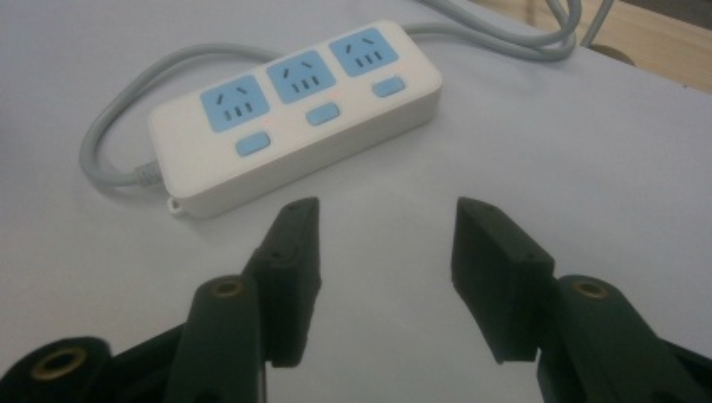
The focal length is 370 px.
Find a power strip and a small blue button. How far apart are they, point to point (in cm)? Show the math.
Power strip: pixel (272, 123), depth ≈ 20.6 cm
Small blue button: pixel (256, 141), depth ≈ 20.1 cm
Difference in the image plane ≈ 1.4 cm
Depth difference = 20.6 - 20.1 = 0.5 cm
Distance = sqrt(difference in the image plane^2 + depth difference^2) = sqrt(1.4^2 + 0.5^2) = 1.5 cm
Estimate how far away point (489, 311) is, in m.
0.08
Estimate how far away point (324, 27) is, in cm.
28.5
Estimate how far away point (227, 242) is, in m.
0.21
